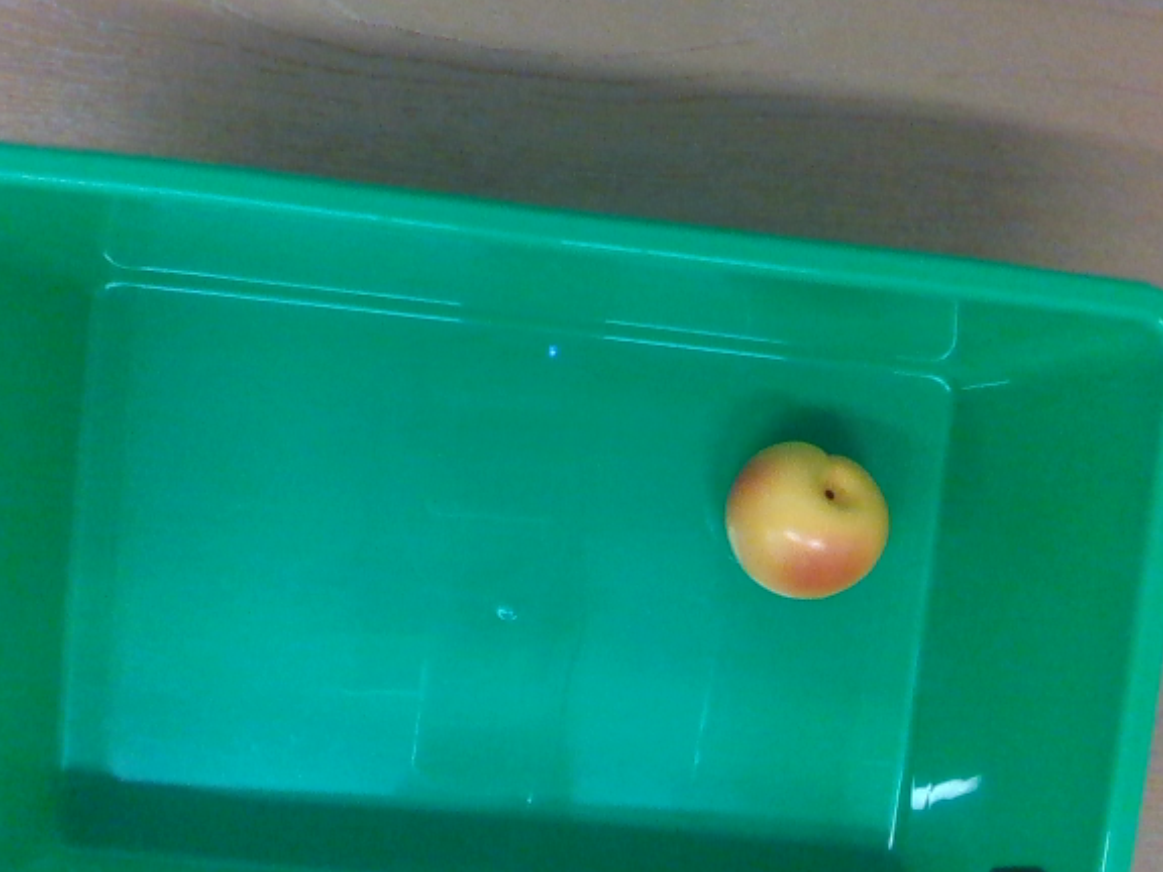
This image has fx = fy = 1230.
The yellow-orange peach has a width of 0.06m.
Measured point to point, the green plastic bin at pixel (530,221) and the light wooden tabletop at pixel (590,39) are 0.16m apart.
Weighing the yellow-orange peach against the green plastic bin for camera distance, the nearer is the green plastic bin.
